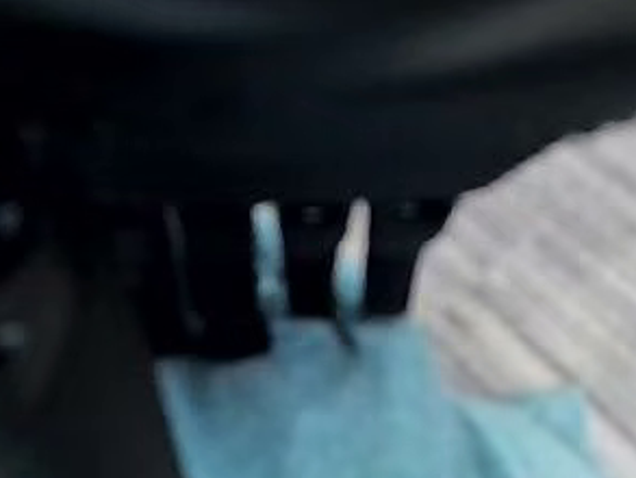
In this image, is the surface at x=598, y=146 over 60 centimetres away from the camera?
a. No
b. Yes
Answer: a.
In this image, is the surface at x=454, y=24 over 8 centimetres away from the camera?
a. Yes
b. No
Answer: b.
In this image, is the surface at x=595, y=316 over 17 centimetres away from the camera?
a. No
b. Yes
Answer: b.
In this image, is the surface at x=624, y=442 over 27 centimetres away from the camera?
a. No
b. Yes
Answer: b.
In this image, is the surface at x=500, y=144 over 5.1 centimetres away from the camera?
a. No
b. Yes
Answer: b.
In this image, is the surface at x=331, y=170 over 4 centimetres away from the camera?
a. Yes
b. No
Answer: a.
